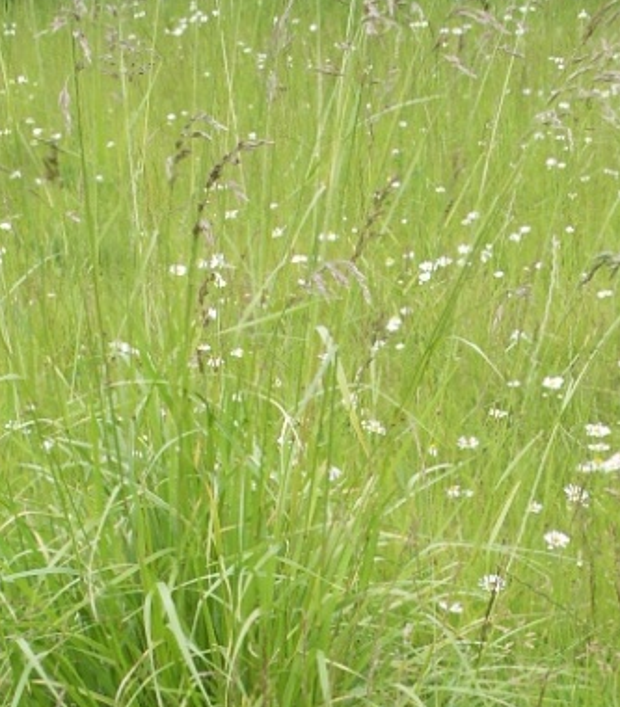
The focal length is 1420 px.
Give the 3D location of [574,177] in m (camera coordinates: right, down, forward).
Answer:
(0.82, -0.55, 4.52)

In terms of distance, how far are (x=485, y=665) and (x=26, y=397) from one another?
0.95 metres

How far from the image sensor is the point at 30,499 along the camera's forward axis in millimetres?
2205

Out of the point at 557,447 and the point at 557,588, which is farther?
the point at 557,447

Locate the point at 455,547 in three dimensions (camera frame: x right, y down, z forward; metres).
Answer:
(0.23, 0.32, 2.33)

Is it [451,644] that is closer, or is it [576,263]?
[451,644]

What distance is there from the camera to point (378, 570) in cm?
227

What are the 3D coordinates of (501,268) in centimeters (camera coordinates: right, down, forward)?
(52, -23, 392)

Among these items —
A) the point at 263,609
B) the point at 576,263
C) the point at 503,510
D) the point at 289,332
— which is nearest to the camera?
the point at 263,609

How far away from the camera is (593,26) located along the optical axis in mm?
2084

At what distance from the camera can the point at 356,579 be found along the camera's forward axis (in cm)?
204

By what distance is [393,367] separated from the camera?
3.24 metres

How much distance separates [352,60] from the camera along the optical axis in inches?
96.9

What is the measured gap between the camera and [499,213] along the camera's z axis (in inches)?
175

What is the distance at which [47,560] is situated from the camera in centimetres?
203

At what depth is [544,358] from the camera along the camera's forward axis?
3.42m

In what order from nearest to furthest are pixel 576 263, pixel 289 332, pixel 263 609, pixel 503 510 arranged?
pixel 263 609, pixel 503 510, pixel 289 332, pixel 576 263

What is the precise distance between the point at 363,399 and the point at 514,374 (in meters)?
0.48

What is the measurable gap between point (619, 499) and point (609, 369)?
979 mm

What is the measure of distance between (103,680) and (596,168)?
3.34 metres

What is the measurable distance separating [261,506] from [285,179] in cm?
256

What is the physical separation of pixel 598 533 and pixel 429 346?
0.64 meters

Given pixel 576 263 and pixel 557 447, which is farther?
pixel 576 263
